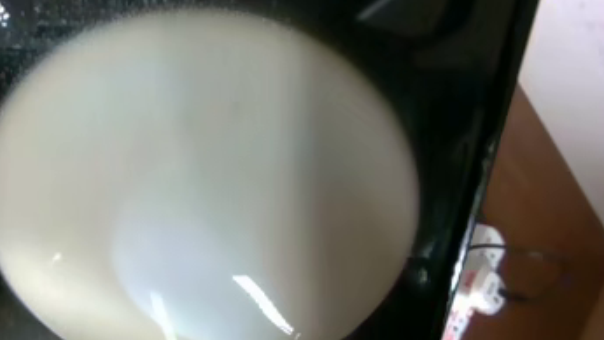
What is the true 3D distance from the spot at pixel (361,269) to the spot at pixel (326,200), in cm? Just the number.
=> 1.2
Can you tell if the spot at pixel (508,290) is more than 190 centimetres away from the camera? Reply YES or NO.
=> NO.
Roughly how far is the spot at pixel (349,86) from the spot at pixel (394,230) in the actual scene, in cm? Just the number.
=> 2.2
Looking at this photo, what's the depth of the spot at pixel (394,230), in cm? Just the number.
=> 8.1
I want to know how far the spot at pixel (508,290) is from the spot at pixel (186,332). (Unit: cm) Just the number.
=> 87.2
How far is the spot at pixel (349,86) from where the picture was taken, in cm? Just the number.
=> 7.2
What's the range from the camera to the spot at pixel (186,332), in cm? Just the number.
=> 7.9
